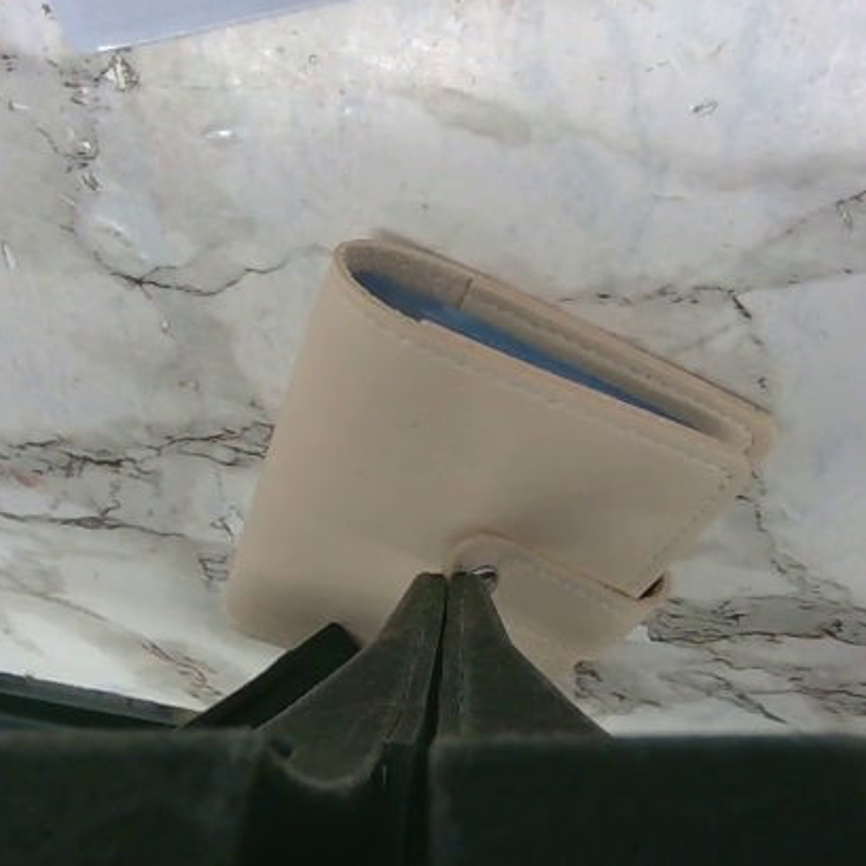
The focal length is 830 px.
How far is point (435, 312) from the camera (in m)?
0.137
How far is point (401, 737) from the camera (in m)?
0.077
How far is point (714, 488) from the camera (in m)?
0.135
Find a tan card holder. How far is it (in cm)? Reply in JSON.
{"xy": [468, 426], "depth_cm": 13.6}
